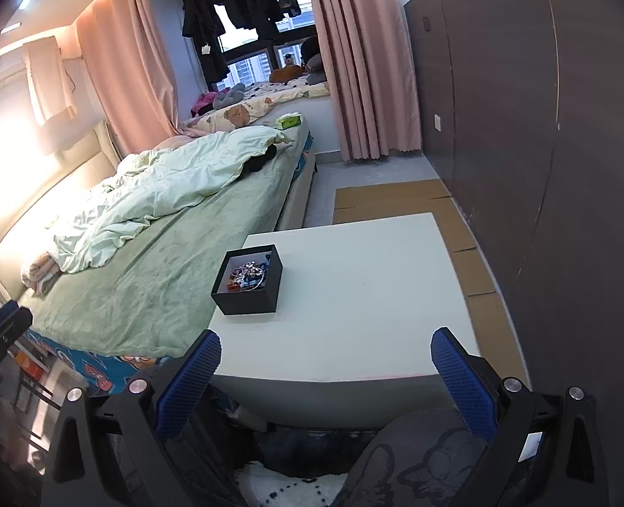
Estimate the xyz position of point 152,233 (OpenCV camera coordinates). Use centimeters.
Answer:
(-60.5, -7.6, 86.1)

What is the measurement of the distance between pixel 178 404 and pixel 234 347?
366 mm

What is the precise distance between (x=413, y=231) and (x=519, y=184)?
47.2cm

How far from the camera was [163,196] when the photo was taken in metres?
0.910

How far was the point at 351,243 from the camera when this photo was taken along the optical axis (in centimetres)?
54.3

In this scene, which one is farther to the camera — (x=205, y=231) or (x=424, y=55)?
(x=424, y=55)

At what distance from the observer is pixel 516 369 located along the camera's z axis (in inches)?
22.95

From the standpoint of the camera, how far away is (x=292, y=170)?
1.194 metres

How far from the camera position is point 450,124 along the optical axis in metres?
1.113

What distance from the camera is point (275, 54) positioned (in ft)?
7.361

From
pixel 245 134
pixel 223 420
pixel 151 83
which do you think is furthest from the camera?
pixel 151 83

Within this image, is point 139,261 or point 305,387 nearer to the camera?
point 305,387

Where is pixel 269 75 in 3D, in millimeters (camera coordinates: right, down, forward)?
(-448, -1798, 2201)

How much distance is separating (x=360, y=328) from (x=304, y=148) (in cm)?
134.6

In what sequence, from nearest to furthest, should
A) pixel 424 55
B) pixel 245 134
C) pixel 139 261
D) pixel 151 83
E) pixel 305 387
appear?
1. pixel 305 387
2. pixel 139 261
3. pixel 245 134
4. pixel 424 55
5. pixel 151 83

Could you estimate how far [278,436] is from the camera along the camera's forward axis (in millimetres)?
642

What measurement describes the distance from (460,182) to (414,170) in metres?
0.563

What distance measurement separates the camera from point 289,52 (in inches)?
87.77

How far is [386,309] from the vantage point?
0.400m

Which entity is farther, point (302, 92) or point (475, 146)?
point (302, 92)

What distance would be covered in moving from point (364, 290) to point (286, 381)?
201mm

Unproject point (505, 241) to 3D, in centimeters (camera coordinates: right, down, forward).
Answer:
(69.5, -4.7, 76.0)

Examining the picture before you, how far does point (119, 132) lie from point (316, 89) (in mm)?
1943
